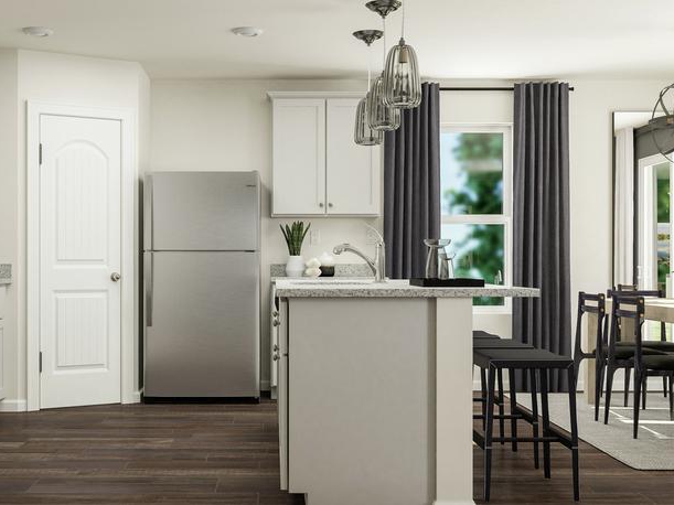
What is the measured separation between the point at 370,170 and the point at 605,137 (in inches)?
77.8

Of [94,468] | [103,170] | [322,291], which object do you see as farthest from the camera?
[103,170]

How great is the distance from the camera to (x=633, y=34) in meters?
5.00

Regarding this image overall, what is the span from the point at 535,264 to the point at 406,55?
3403 millimetres

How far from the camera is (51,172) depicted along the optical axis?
16.9ft

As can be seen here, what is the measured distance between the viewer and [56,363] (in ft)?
16.9

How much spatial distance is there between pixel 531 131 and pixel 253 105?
2.23 metres

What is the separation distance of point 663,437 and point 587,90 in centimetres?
300

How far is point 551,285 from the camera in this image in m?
6.07

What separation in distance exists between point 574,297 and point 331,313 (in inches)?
149

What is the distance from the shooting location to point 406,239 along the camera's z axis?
5.95 metres

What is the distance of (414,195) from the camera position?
6.00m

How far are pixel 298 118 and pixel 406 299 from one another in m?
3.13

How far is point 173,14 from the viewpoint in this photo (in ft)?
14.7

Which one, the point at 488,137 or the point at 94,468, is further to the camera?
the point at 488,137

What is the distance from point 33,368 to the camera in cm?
505

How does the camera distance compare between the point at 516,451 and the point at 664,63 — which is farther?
the point at 664,63

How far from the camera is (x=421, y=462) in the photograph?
2.95 meters

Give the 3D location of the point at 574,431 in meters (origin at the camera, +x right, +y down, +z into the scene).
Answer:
(1.01, 0.76, 3.24)

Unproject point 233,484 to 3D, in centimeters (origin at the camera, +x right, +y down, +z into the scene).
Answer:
(-47, 105, 336)

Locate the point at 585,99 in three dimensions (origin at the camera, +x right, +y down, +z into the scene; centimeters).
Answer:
(202, -125, 623)

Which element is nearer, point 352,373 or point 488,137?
point 352,373

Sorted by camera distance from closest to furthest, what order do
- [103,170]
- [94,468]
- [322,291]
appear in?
[322,291]
[94,468]
[103,170]
